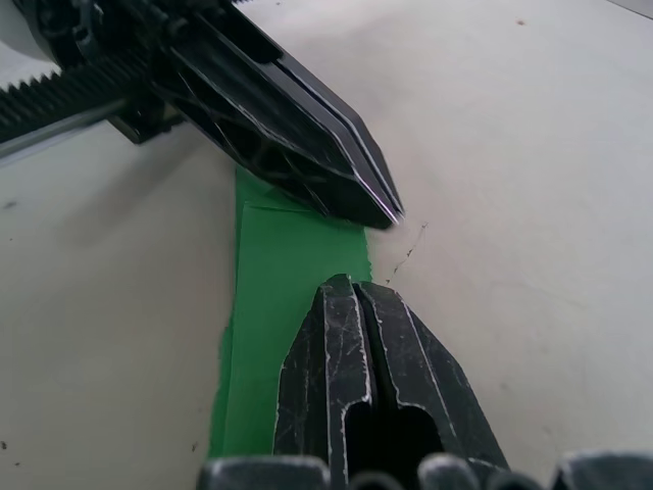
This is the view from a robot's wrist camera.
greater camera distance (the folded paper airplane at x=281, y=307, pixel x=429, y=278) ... pixel x=429, y=278
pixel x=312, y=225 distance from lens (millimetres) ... 116
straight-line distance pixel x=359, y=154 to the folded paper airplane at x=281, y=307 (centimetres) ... 4.6
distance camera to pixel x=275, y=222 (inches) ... 4.6
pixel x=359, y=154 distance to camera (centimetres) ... 11.0
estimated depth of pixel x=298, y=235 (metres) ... 0.114
